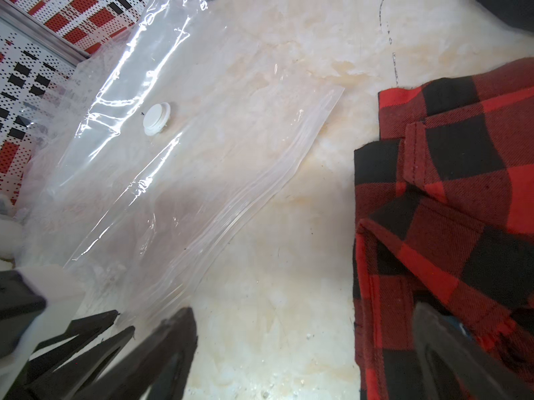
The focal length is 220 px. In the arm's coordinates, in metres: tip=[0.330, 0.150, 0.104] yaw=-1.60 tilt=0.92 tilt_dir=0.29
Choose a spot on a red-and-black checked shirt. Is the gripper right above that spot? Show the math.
Red-and-black checked shirt: at (487, 177)
Spot straight below the gripper: (348, 312)
Gap right in the image: about 0.101 m
Gap up in the image: about 0.076 m
Image right, in the arm's axes = (cos(yaw), sin(yaw)) = (cos(-1.60), sin(-1.60)) = (-0.029, -1.000)
Image up, in the arm's axes = (-sin(yaw), cos(yaw)) = (1.000, -0.029)
Move = gap right * image right + gap up * image up = 0.101 * (-0.029, -1.000) + 0.076 * (1.000, -0.029) = (0.073, -0.103) m
Target = tip + move = (0.330, 0.150) + (0.073, -0.103) = (0.403, 0.047) m
Distance to move = sqrt(0.073^2 + (-0.103)^2) = 0.126 m
Lined up (within 0.02 m)? 0.126 >= 0.02, so no
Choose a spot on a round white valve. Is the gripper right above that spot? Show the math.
Round white valve: at (156, 118)
Spot straight below the gripper: (348, 312)
Gap right in the image: about -0.295 m
Gap up in the image: about 0.262 m
Image right, in the arm's axes = (cos(yaw), sin(yaw)) = (cos(-1.60), sin(-1.60)) = (-0.029, -1.000)
Image up, in the arm's axes = (-sin(yaw), cos(yaw)) = (1.000, -0.029)
Move = gap right * image right + gap up * image up = -0.295 * (-0.029, -1.000) + 0.262 * (1.000, -0.029) = (0.271, 0.287) m
Target = tip + move = (0.330, 0.150) + (0.271, 0.287) = (0.601, 0.437) m
Distance to move = sqrt(0.271^2 + 0.287^2) = 0.395 m
Lined up (within 0.02 m)? 0.395 >= 0.02, so no
